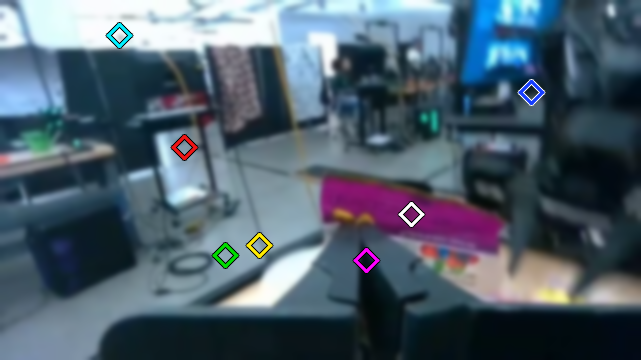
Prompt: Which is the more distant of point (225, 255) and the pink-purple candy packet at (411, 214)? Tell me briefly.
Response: Point (225, 255) is farther.

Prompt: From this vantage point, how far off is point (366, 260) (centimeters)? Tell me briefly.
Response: That's 8 centimeters.

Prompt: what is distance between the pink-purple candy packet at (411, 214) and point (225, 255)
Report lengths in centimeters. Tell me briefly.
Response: Somewhere around 249 centimeters.

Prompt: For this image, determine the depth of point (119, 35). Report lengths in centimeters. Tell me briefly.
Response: Close to 348 centimeters.

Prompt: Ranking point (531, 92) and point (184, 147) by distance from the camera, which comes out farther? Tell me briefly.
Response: Point (184, 147) is farther.

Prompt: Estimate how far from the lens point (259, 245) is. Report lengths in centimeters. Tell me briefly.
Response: Around 254 centimeters.

